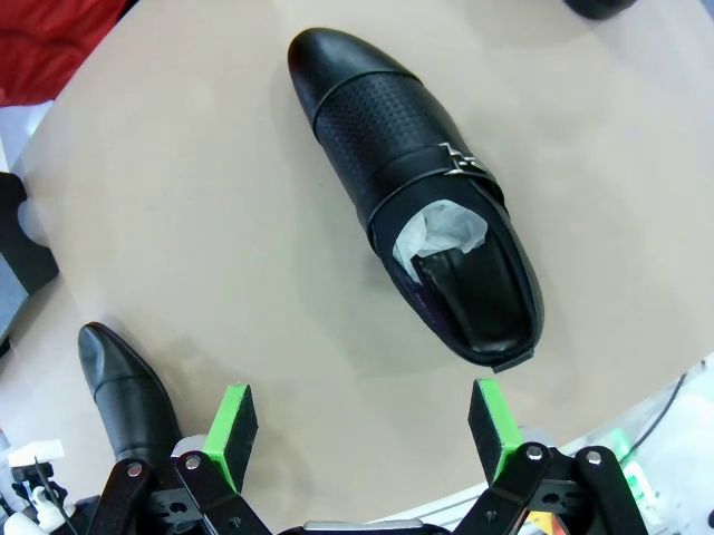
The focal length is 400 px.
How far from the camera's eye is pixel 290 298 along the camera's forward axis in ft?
1.098

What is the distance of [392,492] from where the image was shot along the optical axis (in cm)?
35.2

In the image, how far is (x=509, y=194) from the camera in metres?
0.281

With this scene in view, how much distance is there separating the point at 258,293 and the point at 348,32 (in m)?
0.230

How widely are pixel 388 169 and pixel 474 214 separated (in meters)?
0.054

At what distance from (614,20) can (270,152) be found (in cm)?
30.9

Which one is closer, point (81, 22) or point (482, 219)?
point (482, 219)

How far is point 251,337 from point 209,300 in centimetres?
5.2

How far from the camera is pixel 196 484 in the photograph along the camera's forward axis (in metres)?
0.080

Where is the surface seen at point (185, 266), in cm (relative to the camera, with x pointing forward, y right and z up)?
(35.2, -15.9, 0.8)

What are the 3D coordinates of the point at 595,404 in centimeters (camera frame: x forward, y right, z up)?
(29.4, 20.5, -11.1)

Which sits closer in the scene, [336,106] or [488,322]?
[488,322]

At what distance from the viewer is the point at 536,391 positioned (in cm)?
30.4

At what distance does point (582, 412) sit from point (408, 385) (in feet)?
0.516

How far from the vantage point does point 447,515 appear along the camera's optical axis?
0.487 meters

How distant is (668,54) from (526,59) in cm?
13.5

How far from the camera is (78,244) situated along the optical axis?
381mm

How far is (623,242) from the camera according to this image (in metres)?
0.267

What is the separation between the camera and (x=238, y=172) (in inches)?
12.74

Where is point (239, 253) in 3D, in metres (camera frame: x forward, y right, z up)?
(0.337, -0.102, 0.019)

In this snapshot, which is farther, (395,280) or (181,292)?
(181,292)

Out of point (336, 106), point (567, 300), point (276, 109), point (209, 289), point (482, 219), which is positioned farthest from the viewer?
point (209, 289)

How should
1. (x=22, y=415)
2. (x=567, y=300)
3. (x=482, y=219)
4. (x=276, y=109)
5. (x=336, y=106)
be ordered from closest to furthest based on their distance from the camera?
(x=482, y=219) < (x=336, y=106) < (x=567, y=300) < (x=276, y=109) < (x=22, y=415)
